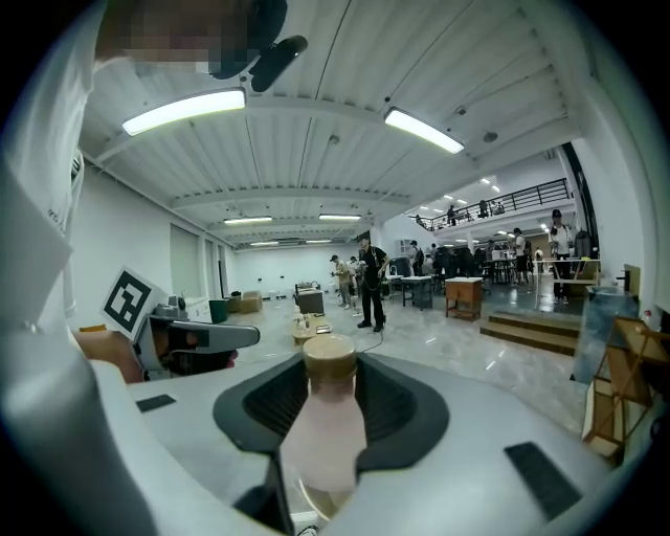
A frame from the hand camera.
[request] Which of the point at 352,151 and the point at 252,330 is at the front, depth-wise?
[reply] the point at 252,330
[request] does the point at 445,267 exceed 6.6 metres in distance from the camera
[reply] no
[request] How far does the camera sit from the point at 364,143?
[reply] ~1.8 metres
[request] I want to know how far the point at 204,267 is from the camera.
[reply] ~3.8 metres
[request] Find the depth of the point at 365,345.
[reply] ~2.1 metres
